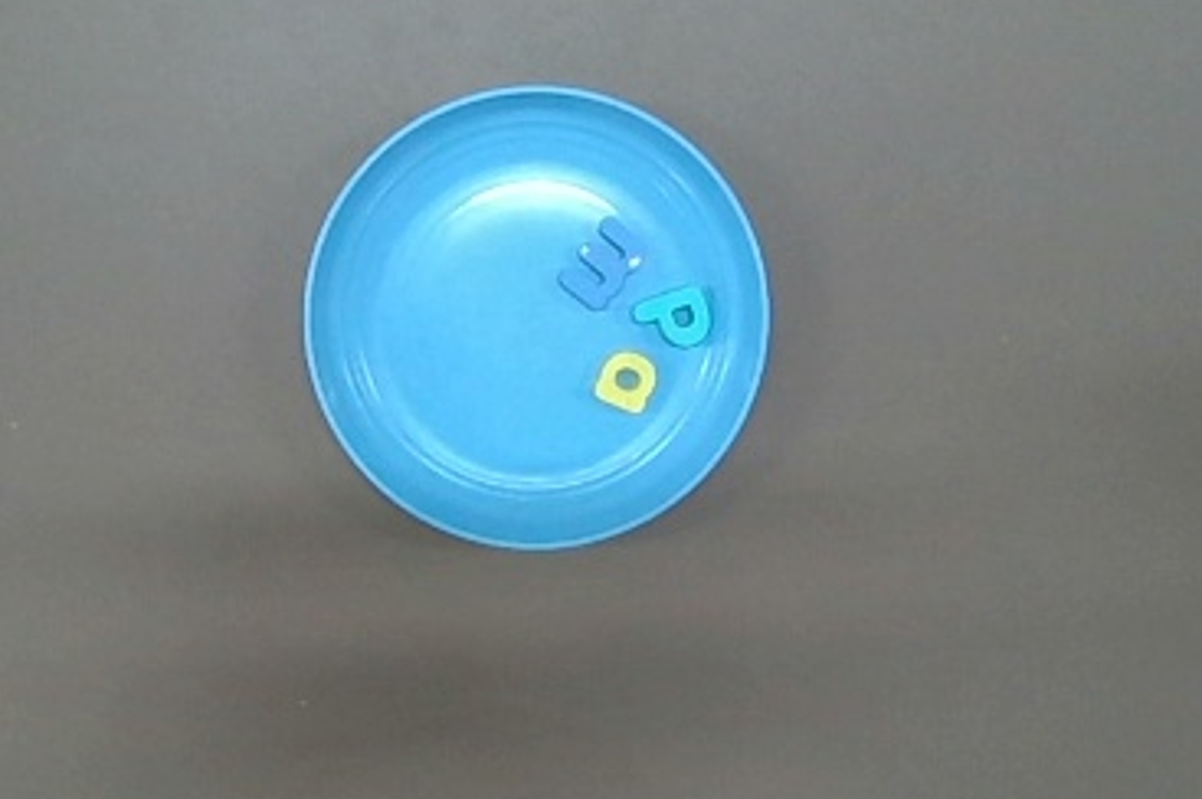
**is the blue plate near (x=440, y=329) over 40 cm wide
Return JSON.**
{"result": false}

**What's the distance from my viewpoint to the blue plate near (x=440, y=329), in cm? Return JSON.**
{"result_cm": 55.7}

